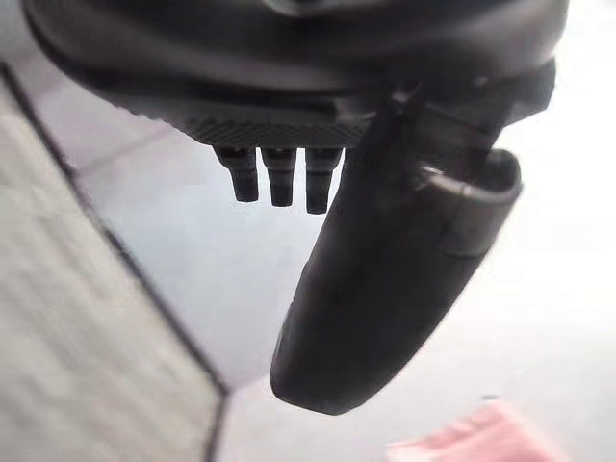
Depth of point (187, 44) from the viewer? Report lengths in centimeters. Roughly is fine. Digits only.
5
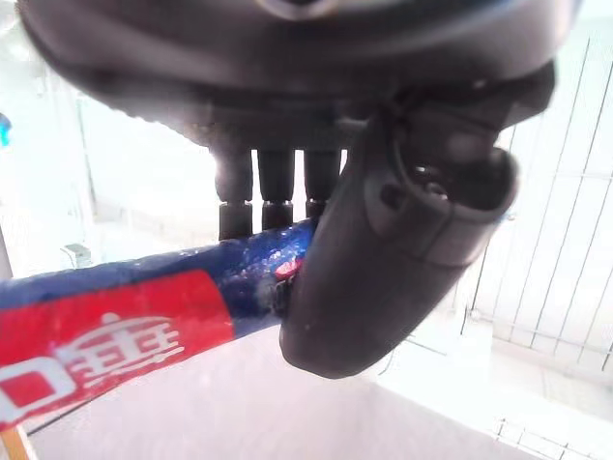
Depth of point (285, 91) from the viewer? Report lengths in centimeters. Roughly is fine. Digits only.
7
